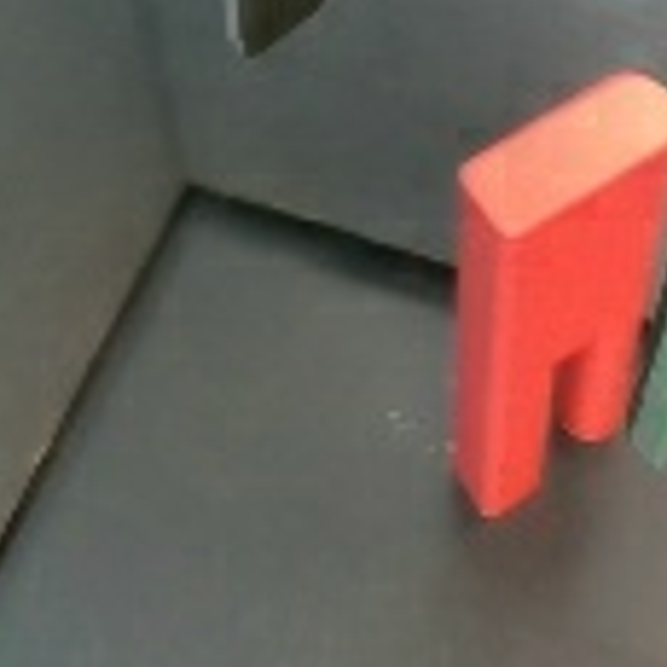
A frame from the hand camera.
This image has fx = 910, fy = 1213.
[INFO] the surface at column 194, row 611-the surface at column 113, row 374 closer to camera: The surface at column 194, row 611.
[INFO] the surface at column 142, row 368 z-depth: 34 cm.
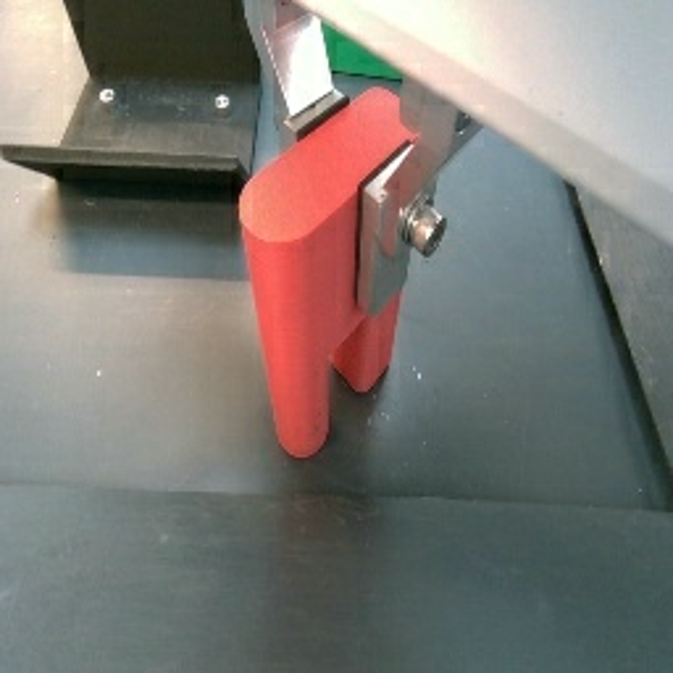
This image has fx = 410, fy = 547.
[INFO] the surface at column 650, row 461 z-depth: 19 cm.
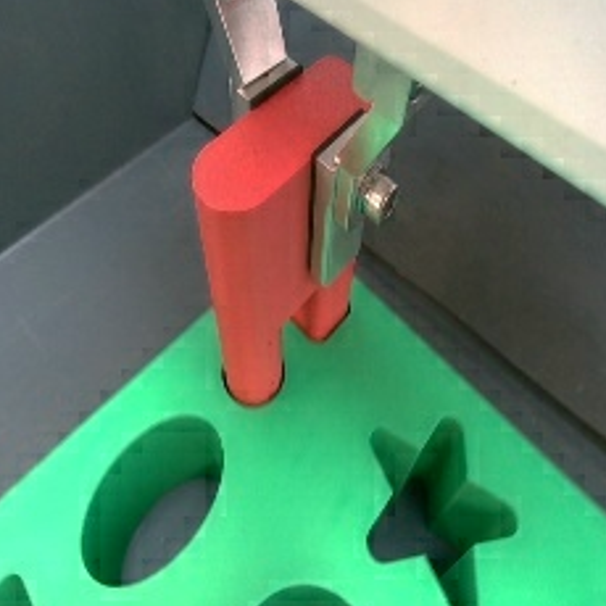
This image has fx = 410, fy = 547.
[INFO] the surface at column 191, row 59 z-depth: 33 cm.
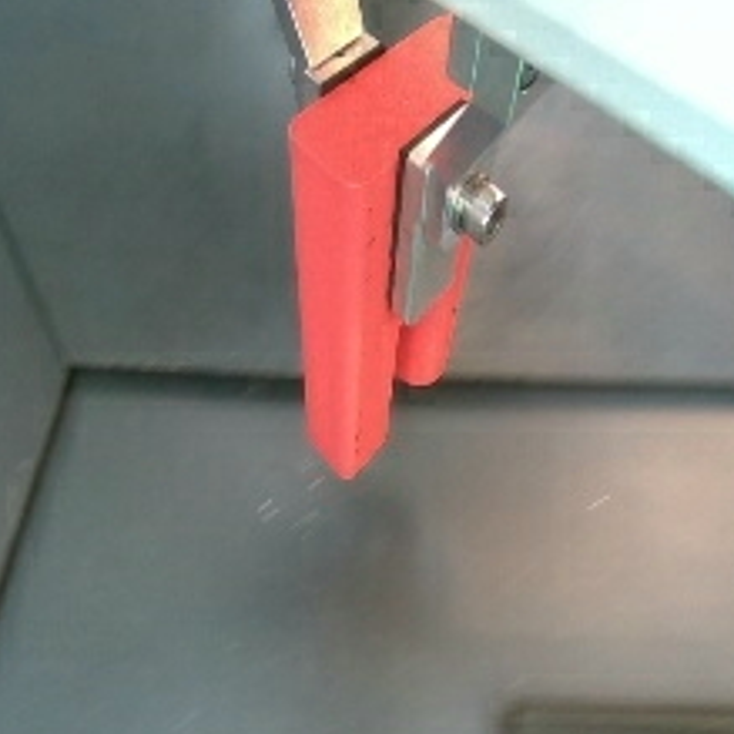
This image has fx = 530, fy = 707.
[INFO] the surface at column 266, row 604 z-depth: 22 cm.
